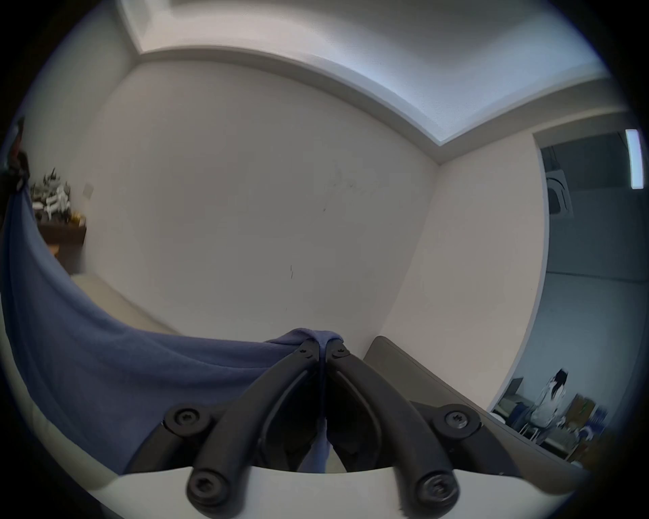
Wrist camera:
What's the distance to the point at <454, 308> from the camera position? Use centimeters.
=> 76.0
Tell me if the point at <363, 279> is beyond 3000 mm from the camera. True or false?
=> False
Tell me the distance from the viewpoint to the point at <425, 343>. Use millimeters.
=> 822
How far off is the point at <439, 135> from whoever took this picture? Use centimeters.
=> 113.8
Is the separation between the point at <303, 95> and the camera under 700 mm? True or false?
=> False
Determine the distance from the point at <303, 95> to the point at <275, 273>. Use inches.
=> 47.6
